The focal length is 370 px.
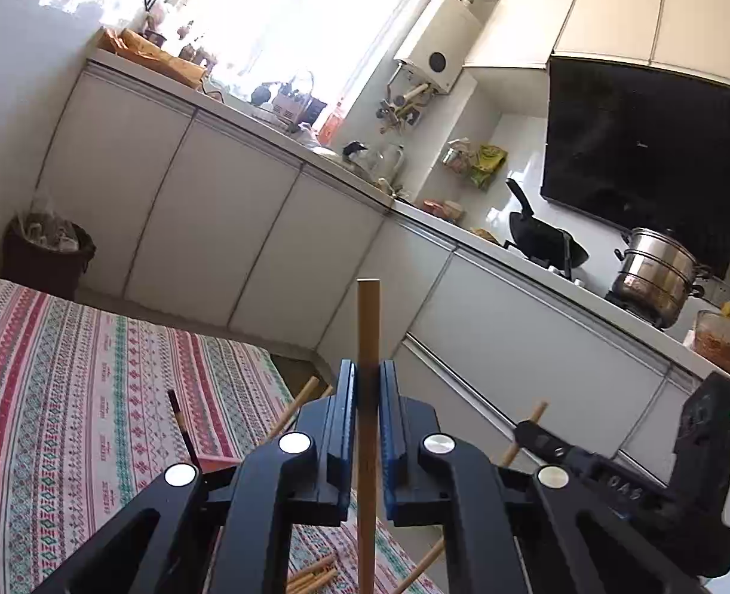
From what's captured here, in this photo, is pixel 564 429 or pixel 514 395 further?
pixel 514 395

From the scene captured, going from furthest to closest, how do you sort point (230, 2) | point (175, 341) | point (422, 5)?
point (422, 5), point (230, 2), point (175, 341)

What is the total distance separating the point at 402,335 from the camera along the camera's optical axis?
1.203 m

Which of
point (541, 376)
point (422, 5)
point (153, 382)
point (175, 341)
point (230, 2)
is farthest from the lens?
point (422, 5)

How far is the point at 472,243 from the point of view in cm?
105.4

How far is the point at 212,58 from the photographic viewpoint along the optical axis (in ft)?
4.236

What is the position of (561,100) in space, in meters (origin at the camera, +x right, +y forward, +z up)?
(0.792, 1.177, 0.785)

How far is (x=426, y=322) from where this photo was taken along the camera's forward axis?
1139 mm

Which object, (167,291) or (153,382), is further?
(167,291)

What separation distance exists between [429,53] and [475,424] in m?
1.696

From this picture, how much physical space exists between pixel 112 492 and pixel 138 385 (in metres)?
0.203

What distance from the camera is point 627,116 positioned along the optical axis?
0.974 m

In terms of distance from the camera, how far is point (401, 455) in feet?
0.239

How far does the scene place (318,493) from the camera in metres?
0.066

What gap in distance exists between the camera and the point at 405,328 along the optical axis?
1.200 m

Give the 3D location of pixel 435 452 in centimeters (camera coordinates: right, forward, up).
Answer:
(1.5, 7.2, -3.3)

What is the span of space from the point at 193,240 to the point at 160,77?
526mm

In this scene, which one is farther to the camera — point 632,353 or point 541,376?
point 541,376

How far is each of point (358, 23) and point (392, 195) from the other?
3.461ft

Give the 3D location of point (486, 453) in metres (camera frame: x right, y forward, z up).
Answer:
(0.317, 0.870, -0.411)

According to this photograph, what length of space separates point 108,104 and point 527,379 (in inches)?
53.41

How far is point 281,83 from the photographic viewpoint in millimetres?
1484

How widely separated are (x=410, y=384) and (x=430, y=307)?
0.817 ft
